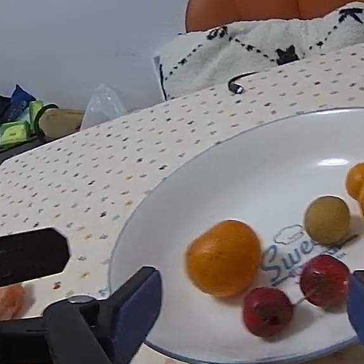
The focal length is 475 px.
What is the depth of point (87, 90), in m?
1.935
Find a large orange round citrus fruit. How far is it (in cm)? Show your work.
Location: (222, 264)
Endpoints: (194, 287), (258, 237)
Size in pixels = √((258 - 194)² + (287 - 237)²) = 81 px
Actual size ≈ 4.2 cm
Distance from the camera = focal length · actual size / size in pixels = 475 · 4.2 / 81 = 24.6 cm
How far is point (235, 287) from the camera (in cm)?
23.6
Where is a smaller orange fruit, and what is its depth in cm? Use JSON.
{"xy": [358, 180], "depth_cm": 26.7}
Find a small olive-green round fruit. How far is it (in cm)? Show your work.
Location: (326, 219)
Endpoints: (315, 199), (342, 244)
Size in pixels = √((342 - 315)² + (244 - 199)²) = 52 px
Actual size ≈ 2.9 cm
Distance from the camera = focal length · actual size / size in pixels = 475 · 2.9 / 52 = 26.5 cm
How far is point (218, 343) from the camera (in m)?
0.219
